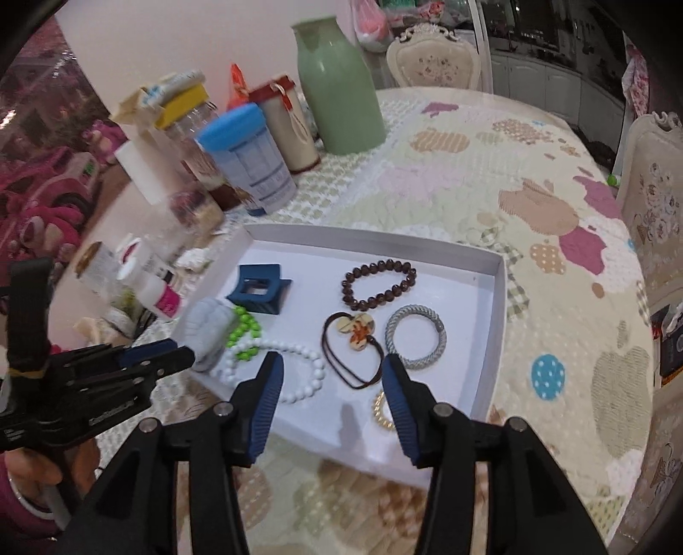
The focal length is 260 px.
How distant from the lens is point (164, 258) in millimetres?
400

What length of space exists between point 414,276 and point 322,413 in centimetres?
15.8

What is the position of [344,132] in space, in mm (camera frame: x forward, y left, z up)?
(413, -27, 290)

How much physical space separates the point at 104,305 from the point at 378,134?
1.987 ft

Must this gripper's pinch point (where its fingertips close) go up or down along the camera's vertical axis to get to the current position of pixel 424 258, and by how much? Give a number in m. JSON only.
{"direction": "up", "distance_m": 0.072}

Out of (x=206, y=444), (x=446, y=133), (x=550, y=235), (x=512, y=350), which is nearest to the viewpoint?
(x=206, y=444)

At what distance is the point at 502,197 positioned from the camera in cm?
28.3

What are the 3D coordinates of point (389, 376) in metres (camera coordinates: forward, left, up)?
(0.108, -0.026, -0.037)

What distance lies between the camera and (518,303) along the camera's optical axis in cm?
20.7

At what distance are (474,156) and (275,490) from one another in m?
0.529

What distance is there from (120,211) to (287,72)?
0.644 metres

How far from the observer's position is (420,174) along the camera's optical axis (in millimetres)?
353

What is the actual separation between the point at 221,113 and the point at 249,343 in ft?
1.942

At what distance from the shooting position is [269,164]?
0.356 metres

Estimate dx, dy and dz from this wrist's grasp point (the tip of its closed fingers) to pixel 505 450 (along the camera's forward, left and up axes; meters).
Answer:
(-0.073, -0.053, -0.012)

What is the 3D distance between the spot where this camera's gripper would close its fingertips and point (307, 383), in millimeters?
117

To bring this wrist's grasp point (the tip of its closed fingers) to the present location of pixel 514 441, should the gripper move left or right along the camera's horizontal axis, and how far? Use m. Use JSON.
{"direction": "right", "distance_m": 0.056}

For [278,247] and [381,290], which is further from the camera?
[278,247]

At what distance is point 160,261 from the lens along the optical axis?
357 mm

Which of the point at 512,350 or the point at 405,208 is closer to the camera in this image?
the point at 512,350

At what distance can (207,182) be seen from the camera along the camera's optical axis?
0.419m

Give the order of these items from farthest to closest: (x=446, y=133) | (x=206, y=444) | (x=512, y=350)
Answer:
(x=446, y=133) → (x=512, y=350) → (x=206, y=444)

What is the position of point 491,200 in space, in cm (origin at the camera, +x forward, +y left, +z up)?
(28.5, -21.7, 12.2)

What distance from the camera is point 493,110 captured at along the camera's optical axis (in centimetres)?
43.6

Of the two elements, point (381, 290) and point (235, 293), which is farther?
point (235, 293)

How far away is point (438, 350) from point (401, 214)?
18.7cm

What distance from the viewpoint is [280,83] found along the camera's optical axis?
0.314 m
